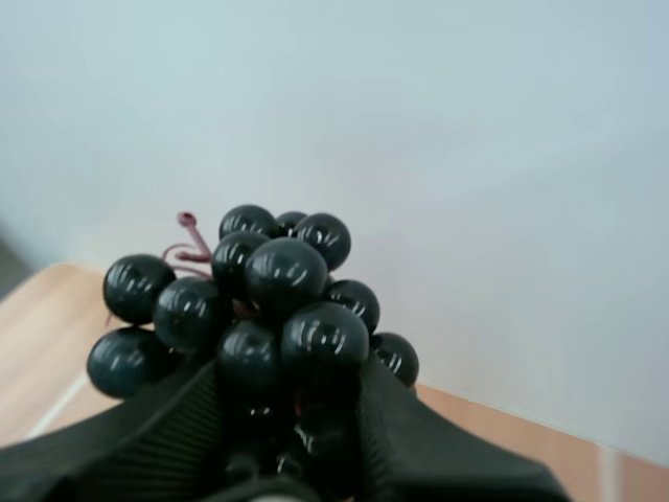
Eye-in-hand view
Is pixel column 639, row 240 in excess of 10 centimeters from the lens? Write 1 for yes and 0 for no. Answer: 1
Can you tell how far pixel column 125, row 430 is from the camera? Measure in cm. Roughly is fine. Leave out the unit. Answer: 6
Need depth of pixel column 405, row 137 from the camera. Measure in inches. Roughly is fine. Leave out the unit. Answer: 11
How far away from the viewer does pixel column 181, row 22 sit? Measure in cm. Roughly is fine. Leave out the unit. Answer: 28
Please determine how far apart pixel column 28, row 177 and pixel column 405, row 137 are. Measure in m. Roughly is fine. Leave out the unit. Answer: 0.56
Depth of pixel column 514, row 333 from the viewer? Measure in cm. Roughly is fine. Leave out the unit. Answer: 36
